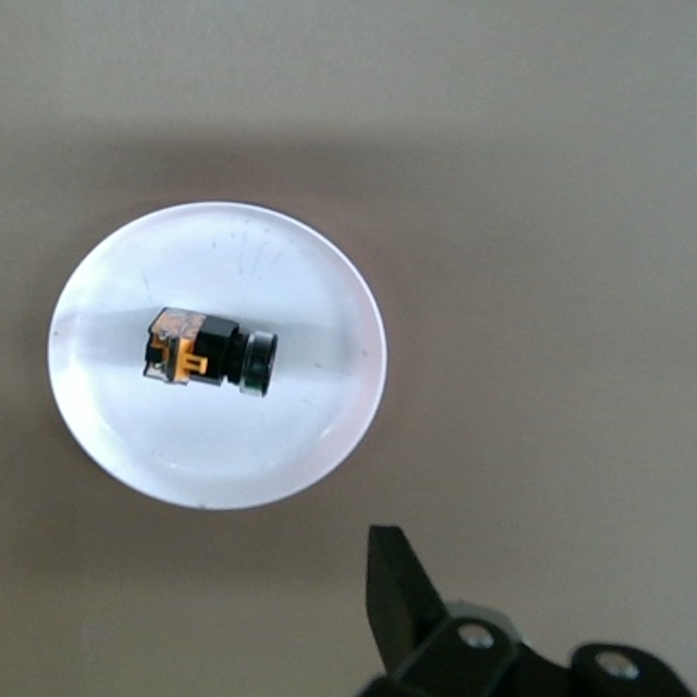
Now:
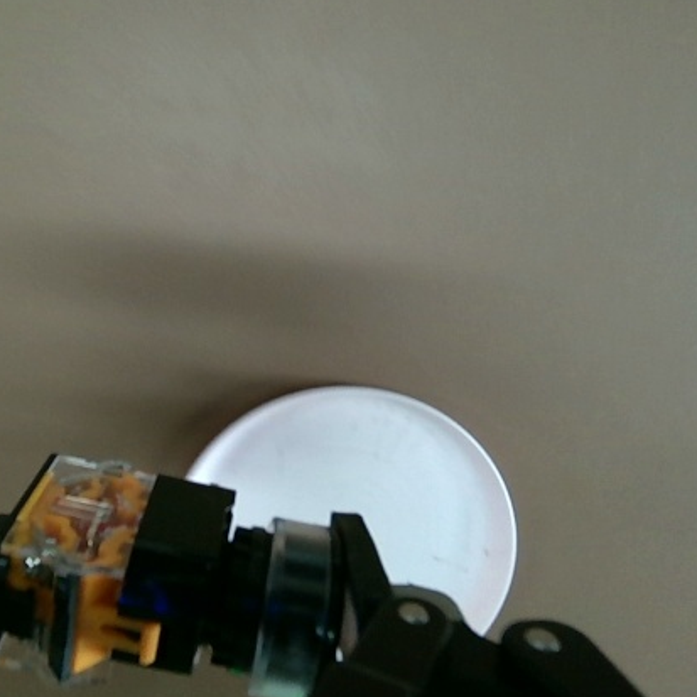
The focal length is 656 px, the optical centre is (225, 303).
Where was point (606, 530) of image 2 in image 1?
[483, 319]
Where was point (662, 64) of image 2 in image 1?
out of view
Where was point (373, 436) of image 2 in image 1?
[236, 252]
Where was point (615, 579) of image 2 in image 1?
[497, 366]
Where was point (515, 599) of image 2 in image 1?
[402, 396]
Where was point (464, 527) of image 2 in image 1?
[340, 331]
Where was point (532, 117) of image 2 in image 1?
out of view
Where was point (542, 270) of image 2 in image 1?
[384, 56]
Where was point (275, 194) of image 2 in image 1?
[93, 12]
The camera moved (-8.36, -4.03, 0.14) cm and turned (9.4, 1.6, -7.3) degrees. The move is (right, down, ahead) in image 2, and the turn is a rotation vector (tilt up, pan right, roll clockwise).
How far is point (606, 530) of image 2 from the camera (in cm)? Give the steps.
Same point in image 1: (483, 319)
Lens distortion: small
Without the rotation = (483, 319) rotated by (-9.4, -1.6, 7.3) degrees = (456, 459)
Disparity in x = 456 - 606 = -150 px
Pixels from centre = 456 - 225 = 231 px
Depth = (focal length * move right - pixels from centre * move ahead) / disparity = (656 * (-8.36) - 231 * 0.14) / (-150) = (-5484.16 - 32.34) / (-150) = -5516.5 / (-150) = 36.8 cm
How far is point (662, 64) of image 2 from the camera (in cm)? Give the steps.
Same point in image 1: out of view, so can't triangulate
Depth ~ 31.6 cm
